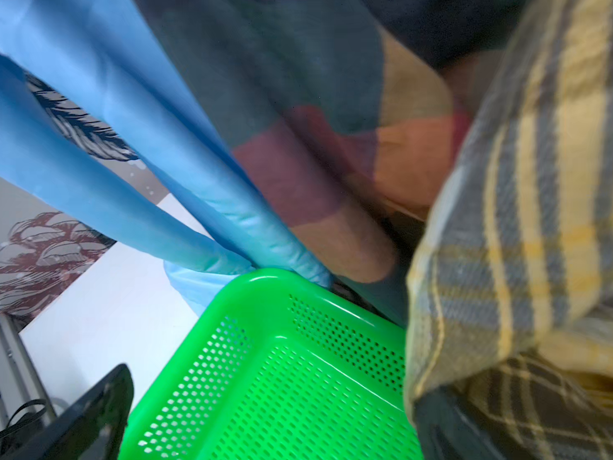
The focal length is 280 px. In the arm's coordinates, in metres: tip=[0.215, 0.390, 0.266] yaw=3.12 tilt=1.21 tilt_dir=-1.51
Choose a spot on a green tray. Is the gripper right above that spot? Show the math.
Green tray: pixel (258, 282)
Going straight down, the gripper lands at: (323, 454)
Offset right in the picture ~ -0.049 m
Offset up in the picture ~ 0.134 m
Picture right, in the arm's axes = (cos(yaw), sin(yaw)) = (cos(3.12), sin(3.12)) = (-1.000, 0.022)
Picture up, in the arm's axes = (-sin(yaw), cos(yaw)) = (-0.022, -1.000)
Move = offset right * picture right + offset up * picture up = -0.049 * (-1.000, 0.022) + 0.134 * (-0.022, -1.000) = (0.046, -0.135) m
Target = tip + move = (0.215, 0.390) + (0.046, -0.135) = (0.261, 0.255) m
Distance to move = sqrt(0.046**2 + (-0.135)**2) = 0.143 m
Lined up (within 0.02 m)? 0.143 >= 0.02, so no
